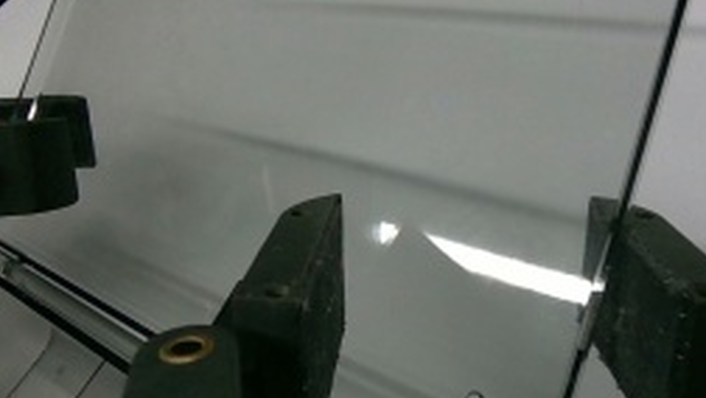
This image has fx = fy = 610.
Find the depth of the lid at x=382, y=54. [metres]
roughly 0.209 m
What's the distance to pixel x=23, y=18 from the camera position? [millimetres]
roughly 419 mm
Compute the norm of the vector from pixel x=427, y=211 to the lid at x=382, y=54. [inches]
roughly 2.6 in
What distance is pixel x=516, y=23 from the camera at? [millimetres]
roughly 185 mm
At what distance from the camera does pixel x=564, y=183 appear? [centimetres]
roughly 15.3 cm
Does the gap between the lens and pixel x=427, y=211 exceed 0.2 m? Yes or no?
no
